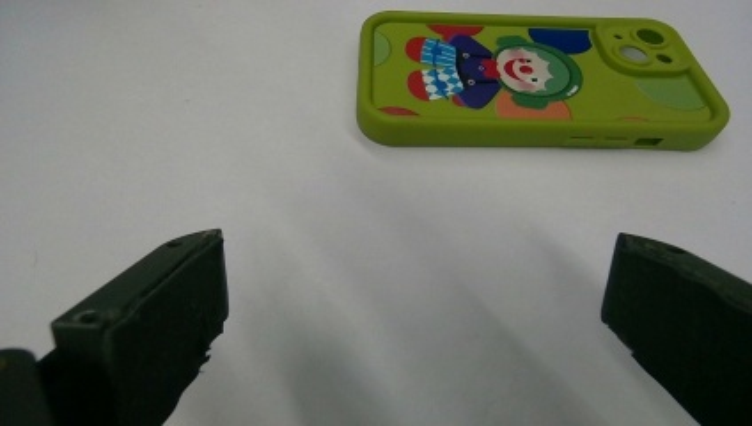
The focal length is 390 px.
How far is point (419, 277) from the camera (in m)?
0.129
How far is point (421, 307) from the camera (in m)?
0.124
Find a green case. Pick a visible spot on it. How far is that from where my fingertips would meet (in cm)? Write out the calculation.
Where the fingertips would meet: pixel (406, 235), depth: about 11.2 cm
Green case: pixel (476, 80), depth: about 16.5 cm
Forward = object depth - fingertip depth = 16.5 - 11.2 = 5.3 cm
Right of the fingertips: about 3.4 cm
Down from the fingertips: about -6.3 cm
Total distance = sqrt(forward^2 + right^2 + down^2) = sqrt(5.3^2 + 3.4^2 + (-6.3)^2) = 8.9 cm
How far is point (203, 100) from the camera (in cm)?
17.4
